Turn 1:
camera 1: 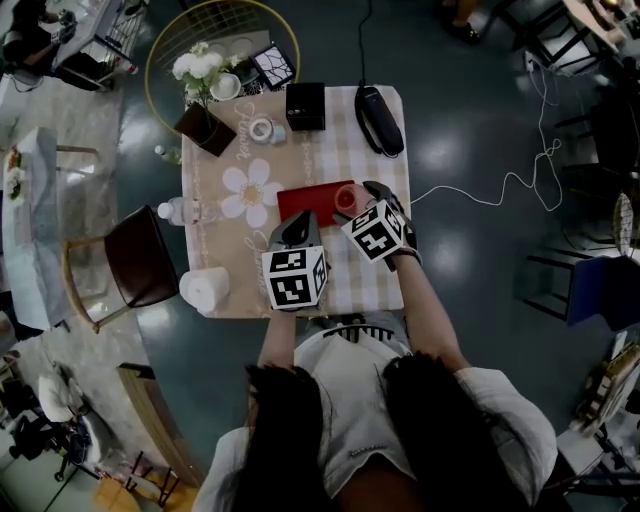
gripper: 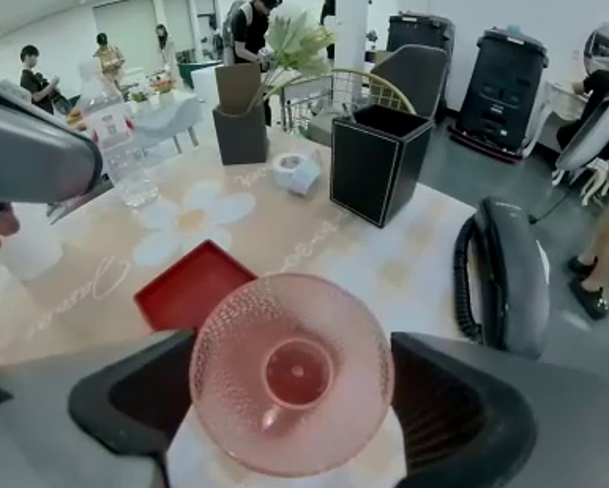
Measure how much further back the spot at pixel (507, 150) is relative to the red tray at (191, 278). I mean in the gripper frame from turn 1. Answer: about 139.2 cm
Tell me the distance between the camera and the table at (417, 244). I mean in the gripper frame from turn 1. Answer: about 26.7 cm
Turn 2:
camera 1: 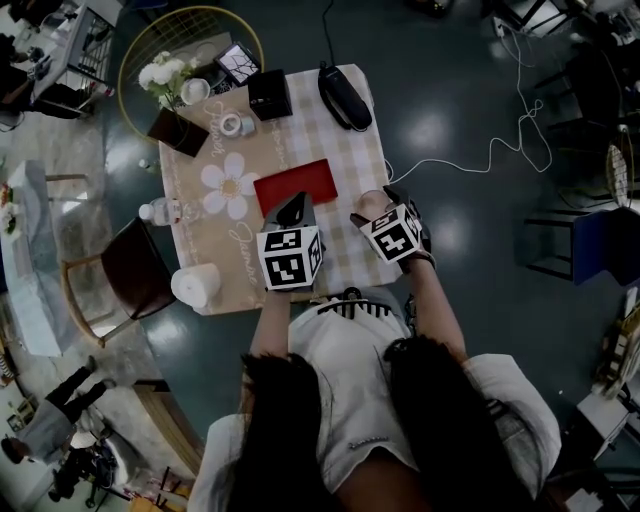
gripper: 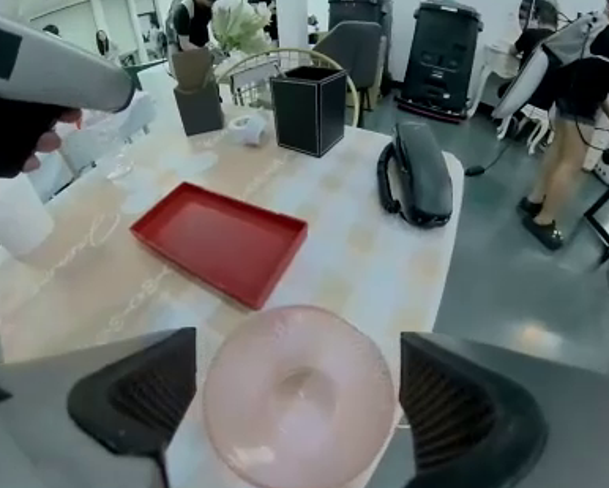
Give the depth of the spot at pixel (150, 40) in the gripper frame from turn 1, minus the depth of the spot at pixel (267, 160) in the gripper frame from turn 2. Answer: 284.8 cm
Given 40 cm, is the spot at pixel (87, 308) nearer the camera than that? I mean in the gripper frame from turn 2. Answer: yes
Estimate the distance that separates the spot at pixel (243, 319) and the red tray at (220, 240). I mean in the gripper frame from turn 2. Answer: about 9.6 cm
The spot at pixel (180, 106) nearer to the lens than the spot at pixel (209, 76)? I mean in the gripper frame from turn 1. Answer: yes
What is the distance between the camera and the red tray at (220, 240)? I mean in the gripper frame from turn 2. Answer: about 25.6 cm
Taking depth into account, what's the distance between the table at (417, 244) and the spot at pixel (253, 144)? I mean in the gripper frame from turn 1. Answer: about 29.9 cm
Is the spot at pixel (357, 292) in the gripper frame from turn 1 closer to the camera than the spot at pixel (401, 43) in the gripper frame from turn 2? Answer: yes
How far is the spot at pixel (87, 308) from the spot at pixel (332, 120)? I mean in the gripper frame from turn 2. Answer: about 40.3 cm
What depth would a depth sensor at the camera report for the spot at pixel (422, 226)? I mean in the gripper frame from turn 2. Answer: about 25.3 cm
